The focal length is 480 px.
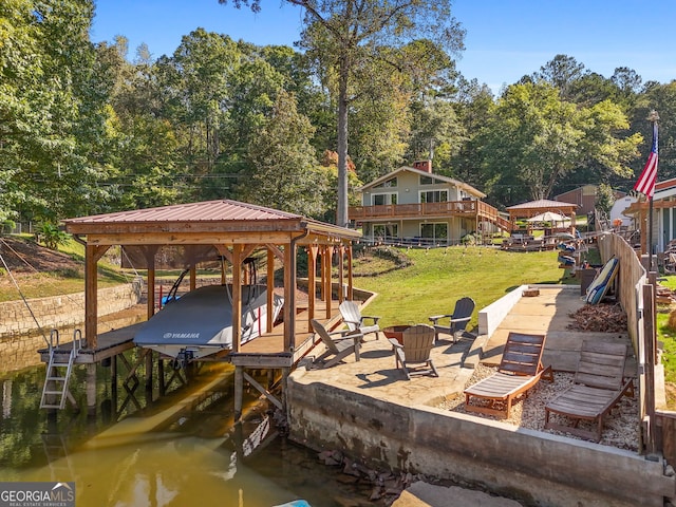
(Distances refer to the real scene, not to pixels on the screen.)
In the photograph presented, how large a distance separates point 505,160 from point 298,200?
2521cm

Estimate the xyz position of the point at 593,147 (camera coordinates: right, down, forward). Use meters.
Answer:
(23.90, -9.95, 45.34)

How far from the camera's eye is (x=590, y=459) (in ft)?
18.8

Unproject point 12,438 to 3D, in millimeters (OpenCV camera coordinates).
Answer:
(-6113, 3478, 9078)

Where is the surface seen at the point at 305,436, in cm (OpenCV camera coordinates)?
(-58, 330, 873)

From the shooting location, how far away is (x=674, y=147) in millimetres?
54875

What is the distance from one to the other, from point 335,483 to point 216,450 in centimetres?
256

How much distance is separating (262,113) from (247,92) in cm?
287

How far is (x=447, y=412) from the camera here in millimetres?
6969

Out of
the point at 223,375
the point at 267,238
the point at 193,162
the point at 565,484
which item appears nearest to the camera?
the point at 565,484

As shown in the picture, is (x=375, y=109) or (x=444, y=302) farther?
(x=375, y=109)

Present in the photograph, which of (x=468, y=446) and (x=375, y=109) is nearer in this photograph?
(x=468, y=446)

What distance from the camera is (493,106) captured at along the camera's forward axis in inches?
2275

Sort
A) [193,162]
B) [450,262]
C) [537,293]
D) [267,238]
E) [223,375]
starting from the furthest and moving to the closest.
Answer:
[193,162] → [450,262] → [537,293] → [223,375] → [267,238]

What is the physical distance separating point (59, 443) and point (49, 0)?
22.5 meters

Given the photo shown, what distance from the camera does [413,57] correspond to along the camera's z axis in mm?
25828

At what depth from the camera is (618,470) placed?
18.3 feet

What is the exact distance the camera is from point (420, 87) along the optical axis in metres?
28.5

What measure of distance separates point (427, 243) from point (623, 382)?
2671cm

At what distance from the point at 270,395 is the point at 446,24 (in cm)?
2248

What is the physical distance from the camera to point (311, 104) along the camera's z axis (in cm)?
4594

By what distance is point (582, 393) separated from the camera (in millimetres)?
7344

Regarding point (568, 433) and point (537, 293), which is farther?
point (537, 293)
